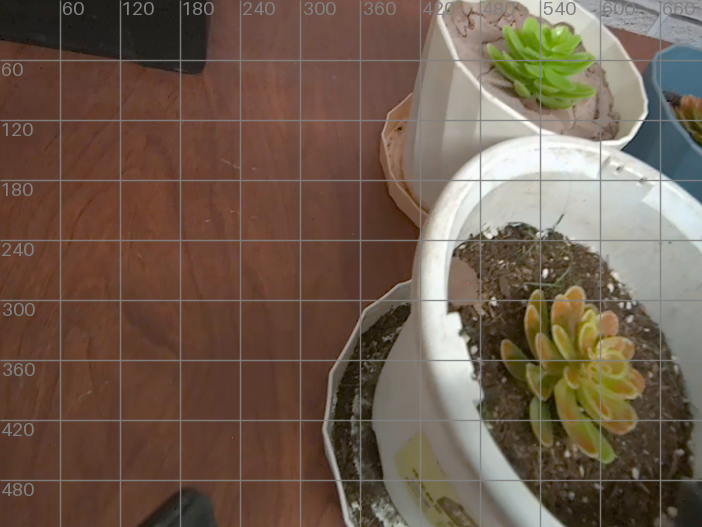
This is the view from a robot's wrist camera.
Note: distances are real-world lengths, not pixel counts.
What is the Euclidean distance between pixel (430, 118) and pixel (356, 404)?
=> Approximately 152 millimetres
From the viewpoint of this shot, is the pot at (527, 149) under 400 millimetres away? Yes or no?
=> Yes
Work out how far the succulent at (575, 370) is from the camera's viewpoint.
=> Approximately 181 millimetres
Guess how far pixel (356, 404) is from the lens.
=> Approximately 270 millimetres
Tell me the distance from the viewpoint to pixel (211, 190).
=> Approximately 319 millimetres
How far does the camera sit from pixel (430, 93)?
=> Approximately 266 millimetres
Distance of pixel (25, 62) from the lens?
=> Approximately 334 millimetres
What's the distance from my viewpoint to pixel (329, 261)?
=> Approximately 312 millimetres
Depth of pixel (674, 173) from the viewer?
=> Approximately 271 millimetres
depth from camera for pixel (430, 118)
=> Approximately 274 millimetres
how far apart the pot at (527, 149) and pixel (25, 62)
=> Approximately 308 millimetres
